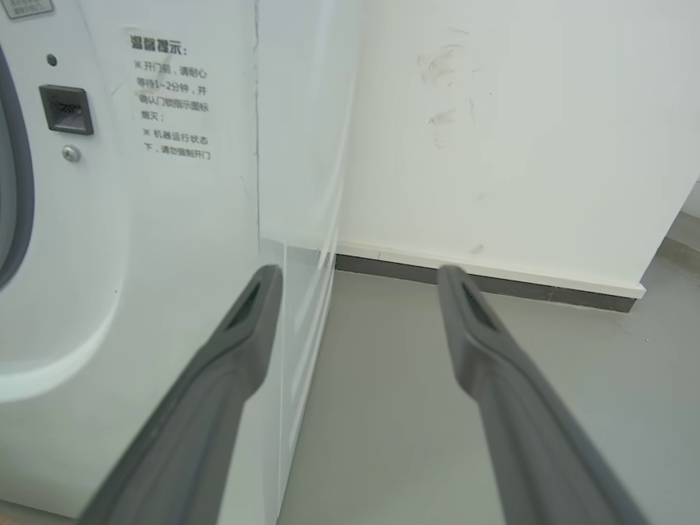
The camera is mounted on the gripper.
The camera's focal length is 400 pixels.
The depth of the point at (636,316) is 35.1in.
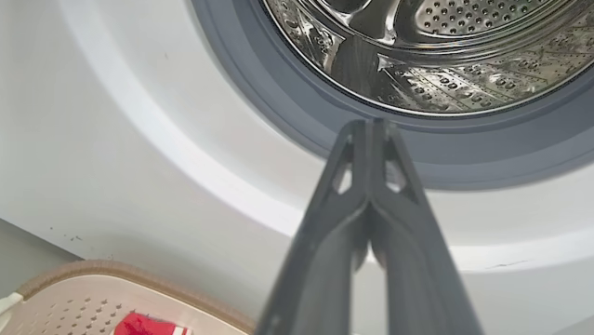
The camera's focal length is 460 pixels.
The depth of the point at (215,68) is 13.7in.
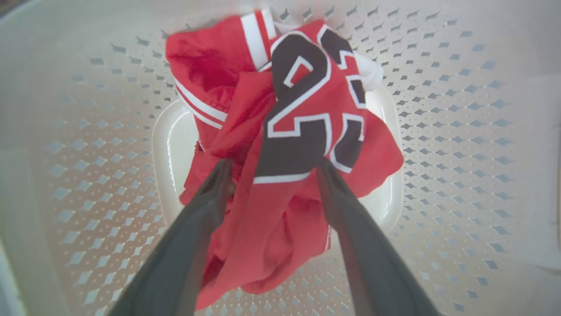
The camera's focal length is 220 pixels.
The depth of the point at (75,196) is 4.6in.
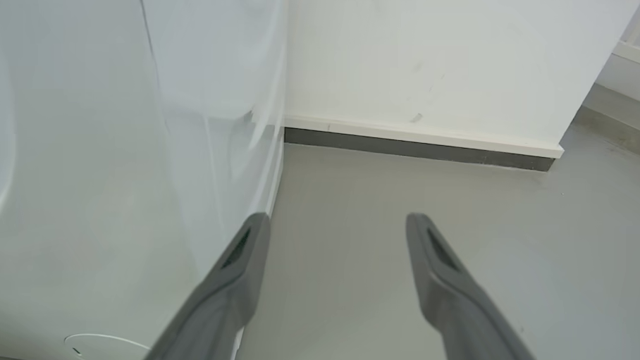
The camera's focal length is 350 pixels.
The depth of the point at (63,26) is 6.1in.
